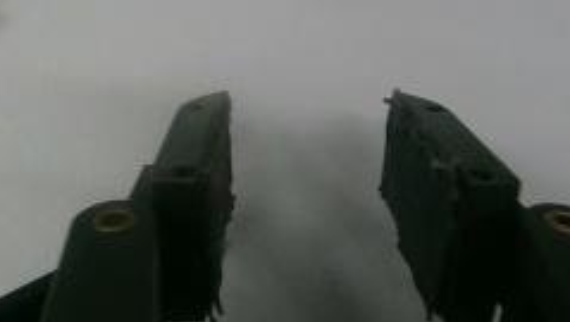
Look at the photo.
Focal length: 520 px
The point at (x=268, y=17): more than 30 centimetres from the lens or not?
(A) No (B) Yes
A
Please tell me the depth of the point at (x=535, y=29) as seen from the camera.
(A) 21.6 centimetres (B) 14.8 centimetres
B
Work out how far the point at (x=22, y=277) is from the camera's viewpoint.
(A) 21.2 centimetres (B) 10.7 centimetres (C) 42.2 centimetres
B
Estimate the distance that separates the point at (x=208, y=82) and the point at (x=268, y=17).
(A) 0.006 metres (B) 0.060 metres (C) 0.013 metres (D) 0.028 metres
D
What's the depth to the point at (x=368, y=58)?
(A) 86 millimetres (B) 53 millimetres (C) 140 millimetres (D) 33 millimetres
C
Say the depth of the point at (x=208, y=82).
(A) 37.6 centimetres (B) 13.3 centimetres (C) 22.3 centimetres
B
